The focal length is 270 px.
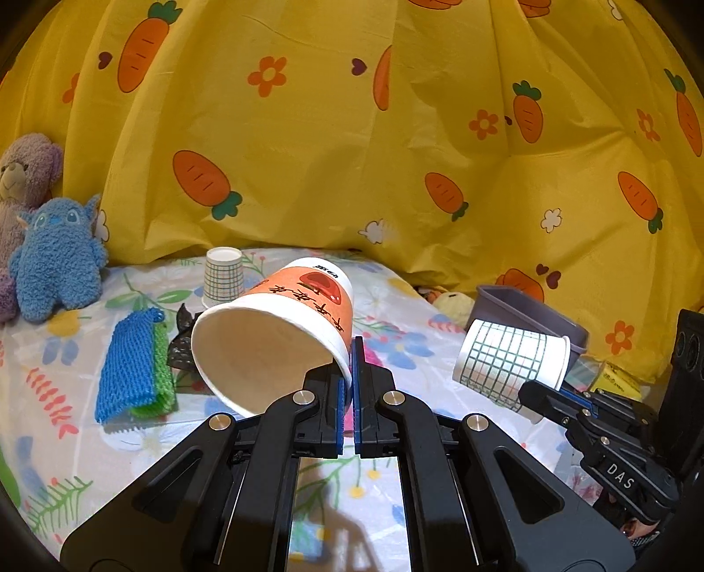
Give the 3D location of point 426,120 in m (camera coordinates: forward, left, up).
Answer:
(0.534, -0.183, 0.378)

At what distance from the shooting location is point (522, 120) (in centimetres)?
47.7

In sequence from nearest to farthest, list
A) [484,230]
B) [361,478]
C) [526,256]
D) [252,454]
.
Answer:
[252,454] < [361,478] < [526,256] < [484,230]

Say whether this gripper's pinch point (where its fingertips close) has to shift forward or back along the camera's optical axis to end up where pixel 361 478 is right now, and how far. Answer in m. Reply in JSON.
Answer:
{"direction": "forward", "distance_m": 0.051}

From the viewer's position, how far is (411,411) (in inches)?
2.81

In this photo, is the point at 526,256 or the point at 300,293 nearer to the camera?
the point at 300,293

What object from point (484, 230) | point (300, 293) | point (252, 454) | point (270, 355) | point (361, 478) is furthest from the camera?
point (484, 230)

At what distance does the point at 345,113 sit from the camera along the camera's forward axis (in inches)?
14.97

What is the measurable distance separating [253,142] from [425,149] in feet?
1.288

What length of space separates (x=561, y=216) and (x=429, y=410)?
0.695 m

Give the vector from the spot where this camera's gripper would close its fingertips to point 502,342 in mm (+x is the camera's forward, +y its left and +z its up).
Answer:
(25, -104, -7)

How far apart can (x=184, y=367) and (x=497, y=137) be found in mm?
783

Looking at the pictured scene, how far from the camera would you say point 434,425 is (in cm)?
6.5

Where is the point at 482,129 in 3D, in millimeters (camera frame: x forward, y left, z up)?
(533, -337, 379)

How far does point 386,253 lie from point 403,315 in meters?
0.201

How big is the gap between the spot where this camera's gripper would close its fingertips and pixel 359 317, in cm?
28.1

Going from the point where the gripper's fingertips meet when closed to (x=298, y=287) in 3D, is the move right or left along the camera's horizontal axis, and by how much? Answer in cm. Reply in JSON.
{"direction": "left", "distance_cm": 2.1}

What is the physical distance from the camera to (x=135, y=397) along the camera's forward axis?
145 millimetres

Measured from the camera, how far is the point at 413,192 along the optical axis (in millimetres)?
611

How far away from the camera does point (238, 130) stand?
1.310 feet

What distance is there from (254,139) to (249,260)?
0.737ft

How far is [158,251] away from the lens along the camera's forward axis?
1.199ft

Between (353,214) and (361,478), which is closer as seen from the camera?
(361,478)

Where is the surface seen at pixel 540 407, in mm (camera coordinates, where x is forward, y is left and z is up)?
(118, -117, -77)

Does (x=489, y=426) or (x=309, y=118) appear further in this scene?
(x=309, y=118)

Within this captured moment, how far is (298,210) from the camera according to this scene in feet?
1.589

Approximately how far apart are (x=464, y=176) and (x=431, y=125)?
16.2cm
